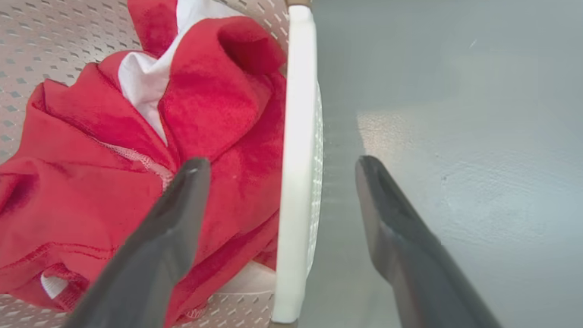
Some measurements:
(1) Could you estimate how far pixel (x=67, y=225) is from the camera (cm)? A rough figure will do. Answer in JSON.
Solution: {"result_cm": 18}
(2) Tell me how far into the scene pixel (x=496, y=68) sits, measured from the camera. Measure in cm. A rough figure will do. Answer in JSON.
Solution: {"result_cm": 24}
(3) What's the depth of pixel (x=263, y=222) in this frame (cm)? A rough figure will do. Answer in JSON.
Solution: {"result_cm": 20}
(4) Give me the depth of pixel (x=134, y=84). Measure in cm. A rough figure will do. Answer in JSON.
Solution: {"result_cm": 19}
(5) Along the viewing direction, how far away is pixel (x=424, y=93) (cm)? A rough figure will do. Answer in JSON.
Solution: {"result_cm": 25}
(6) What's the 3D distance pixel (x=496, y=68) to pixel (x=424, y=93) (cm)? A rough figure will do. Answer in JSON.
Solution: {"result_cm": 5}
